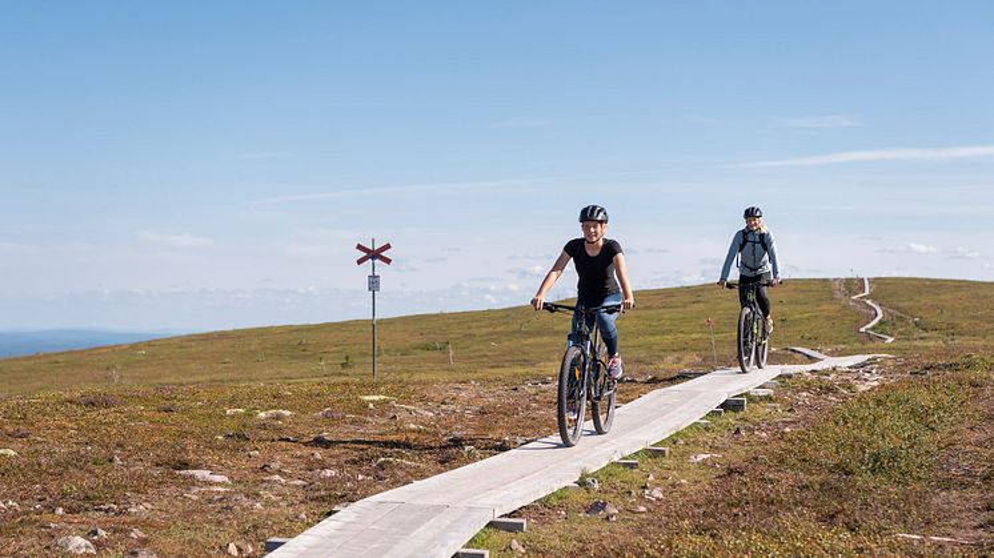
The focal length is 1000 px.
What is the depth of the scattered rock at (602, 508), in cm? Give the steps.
Edge pixels: (587, 508), (618, 510)
Physical span ≈ 31.6 cm
Apparent span = √((618 - 587)² + (510 - 508)²) = 31 px
Depth = focal length × physical span / apparent span = 1000 × 31.6 / 31 = 1019.4 cm
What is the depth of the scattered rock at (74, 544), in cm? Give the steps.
Edge pixels: (57, 544), (95, 546)
Physical span ≈ 32.2 cm
Apparent span = √((95 - 57)² + (546 - 544)²) = 38 px
Depth = focal length × physical span / apparent span = 1000 × 32.2 / 38 = 847.4 cm
